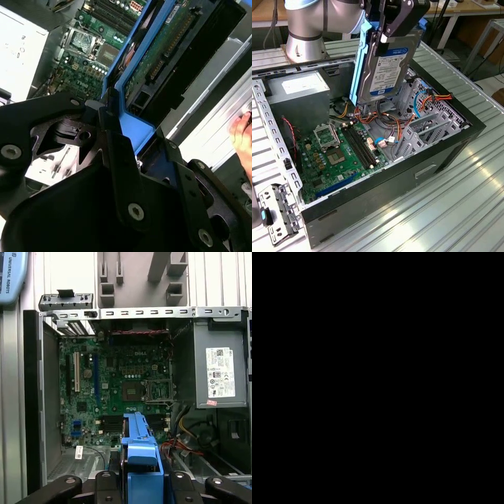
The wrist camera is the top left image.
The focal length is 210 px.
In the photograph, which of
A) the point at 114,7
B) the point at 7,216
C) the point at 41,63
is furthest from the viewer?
the point at 114,7

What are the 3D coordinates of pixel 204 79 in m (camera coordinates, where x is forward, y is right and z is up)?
(0.351, 0.129, 0.077)

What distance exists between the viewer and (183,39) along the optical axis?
116 millimetres

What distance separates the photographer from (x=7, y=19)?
0.857 feet

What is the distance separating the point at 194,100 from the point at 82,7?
0.26 m

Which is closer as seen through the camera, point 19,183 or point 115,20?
point 19,183

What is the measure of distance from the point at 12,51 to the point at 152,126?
0.835 feet

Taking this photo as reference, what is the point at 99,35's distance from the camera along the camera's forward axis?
402 millimetres

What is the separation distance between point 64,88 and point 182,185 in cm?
41.9

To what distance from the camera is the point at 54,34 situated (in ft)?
1.01

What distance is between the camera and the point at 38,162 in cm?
58.7

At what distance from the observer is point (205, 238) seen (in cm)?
7.3

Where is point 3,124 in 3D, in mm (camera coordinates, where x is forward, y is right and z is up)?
(74, -45, 1)

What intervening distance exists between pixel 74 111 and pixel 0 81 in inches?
10.51

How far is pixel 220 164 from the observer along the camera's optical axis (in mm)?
611

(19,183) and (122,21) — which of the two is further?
(122,21)

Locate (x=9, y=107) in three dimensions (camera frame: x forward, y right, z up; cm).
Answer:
(8.2, -4.8, 0.8)

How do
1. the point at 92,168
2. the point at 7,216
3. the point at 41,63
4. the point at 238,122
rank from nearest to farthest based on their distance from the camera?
the point at 7,216 < the point at 92,168 < the point at 41,63 < the point at 238,122

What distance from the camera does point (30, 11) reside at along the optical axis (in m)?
0.30

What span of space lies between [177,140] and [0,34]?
0.31m

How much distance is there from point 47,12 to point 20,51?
4.32 inches

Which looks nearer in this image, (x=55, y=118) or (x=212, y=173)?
(x=55, y=118)

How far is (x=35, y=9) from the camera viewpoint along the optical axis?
1.054ft
